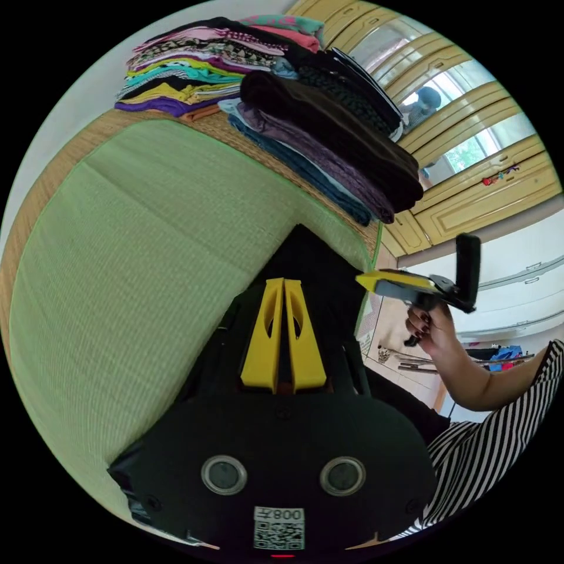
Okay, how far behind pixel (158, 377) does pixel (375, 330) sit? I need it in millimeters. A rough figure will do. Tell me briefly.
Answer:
1175 millimetres farther.
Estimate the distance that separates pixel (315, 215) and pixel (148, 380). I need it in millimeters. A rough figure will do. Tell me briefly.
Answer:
Approximately 464 millimetres.
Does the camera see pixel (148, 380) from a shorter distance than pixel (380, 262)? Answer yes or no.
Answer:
Yes
